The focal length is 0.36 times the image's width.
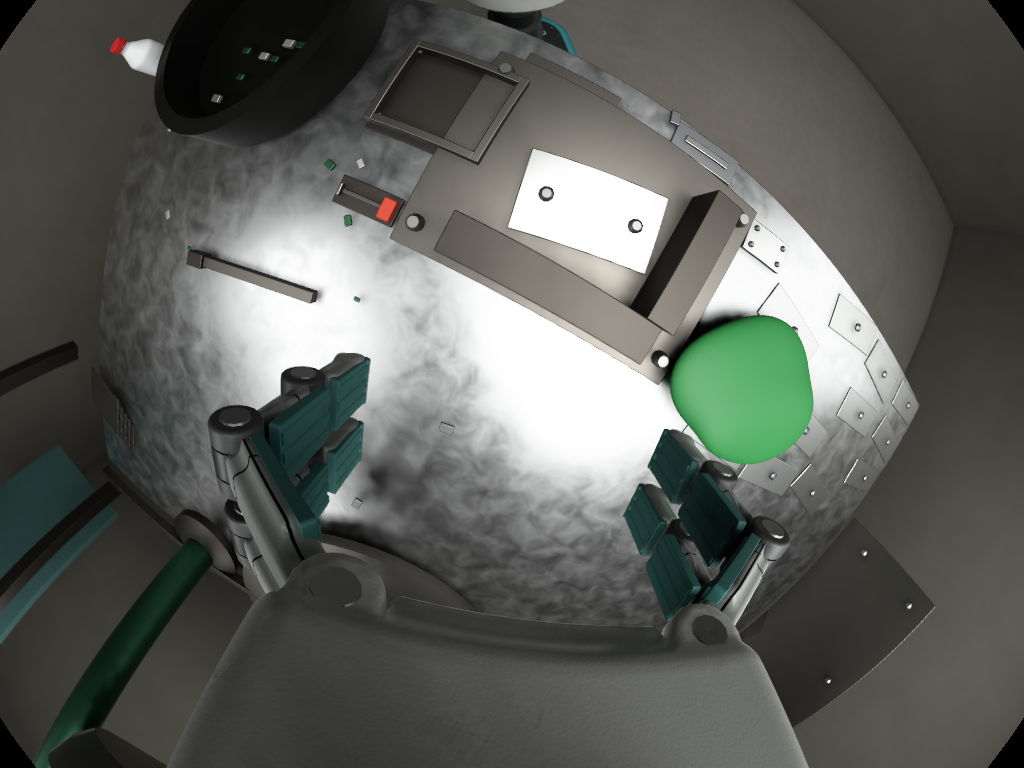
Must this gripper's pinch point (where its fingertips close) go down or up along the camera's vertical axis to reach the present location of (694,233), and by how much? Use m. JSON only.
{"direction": "up", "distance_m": 0.231}

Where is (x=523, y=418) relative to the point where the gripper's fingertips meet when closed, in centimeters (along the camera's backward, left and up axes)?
(-50.0, -2.1, -3.5)

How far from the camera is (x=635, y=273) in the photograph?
20.92 inches

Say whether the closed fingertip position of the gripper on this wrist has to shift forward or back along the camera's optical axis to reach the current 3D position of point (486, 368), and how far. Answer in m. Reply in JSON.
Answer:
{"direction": "forward", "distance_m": 0.469}

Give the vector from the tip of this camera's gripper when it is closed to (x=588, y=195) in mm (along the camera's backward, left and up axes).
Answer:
(-335, -113, 300)

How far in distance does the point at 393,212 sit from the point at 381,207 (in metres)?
0.02

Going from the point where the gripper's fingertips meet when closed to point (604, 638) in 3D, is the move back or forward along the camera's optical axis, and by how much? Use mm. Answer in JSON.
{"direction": "back", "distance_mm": 98}

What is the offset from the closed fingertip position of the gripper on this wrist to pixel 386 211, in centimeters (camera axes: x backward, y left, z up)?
(-33.9, 18.5, 28.2)

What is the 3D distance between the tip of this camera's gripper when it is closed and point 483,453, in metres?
0.54

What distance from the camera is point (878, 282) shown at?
131.1cm

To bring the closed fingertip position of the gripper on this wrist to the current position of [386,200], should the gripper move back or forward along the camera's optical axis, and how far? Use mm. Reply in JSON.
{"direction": "forward", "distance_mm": 333}

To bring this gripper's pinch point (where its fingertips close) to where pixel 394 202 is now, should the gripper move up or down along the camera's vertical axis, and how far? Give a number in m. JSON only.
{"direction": "up", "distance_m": 0.294}

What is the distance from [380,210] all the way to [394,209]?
0.84 inches

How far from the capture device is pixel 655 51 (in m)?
1.02

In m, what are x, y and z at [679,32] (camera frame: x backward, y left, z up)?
(-0.972, -0.740, 1.553)

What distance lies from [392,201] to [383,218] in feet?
0.10

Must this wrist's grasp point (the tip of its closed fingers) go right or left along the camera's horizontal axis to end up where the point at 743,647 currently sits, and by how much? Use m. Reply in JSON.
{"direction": "right", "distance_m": 0.041}

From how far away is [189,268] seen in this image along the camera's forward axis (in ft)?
1.77

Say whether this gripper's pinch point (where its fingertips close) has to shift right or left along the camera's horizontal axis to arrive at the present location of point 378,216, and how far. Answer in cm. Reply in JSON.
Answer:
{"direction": "left", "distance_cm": 19.8}

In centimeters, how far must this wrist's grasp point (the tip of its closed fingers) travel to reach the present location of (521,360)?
46.9
